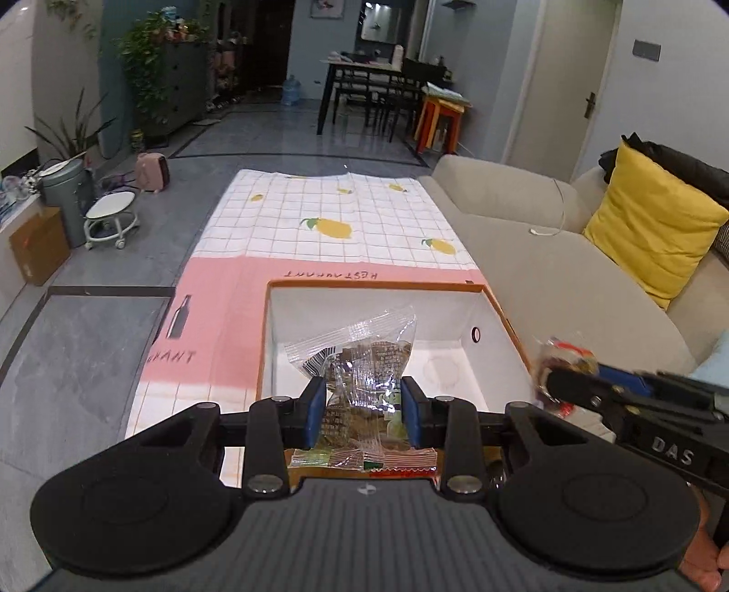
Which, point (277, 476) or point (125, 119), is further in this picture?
point (125, 119)

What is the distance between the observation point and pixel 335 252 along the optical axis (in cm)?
66.0

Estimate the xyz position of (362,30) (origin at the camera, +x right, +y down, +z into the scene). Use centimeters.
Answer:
(-6.2, -386.1, 364.0)

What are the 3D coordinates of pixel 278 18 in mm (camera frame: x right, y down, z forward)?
(-1365, -4412, 3709)

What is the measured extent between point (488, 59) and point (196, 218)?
238.7 centimetres

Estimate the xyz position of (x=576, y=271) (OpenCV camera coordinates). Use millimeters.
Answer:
(548, -89, 769)

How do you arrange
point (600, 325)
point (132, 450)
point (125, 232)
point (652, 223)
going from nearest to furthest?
1. point (132, 450)
2. point (600, 325)
3. point (652, 223)
4. point (125, 232)

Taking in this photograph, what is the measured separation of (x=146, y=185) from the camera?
5.254 feet

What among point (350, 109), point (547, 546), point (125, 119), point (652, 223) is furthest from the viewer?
point (350, 109)

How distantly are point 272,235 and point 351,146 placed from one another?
7.777ft

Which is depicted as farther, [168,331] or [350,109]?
[350,109]

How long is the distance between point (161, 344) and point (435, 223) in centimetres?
67.0

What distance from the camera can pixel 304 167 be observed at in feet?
7.116

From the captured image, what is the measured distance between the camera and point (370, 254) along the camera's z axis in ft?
2.195

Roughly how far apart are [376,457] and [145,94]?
3.056m

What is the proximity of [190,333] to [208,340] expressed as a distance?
35 mm

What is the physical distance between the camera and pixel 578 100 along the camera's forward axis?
77.80 inches

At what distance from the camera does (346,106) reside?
159.64 inches

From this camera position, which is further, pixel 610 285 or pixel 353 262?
pixel 610 285

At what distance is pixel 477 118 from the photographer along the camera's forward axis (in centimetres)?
231.5

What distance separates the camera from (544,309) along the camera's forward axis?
630 millimetres

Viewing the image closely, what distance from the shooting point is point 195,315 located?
48.0 centimetres

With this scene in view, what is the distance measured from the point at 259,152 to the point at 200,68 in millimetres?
1603
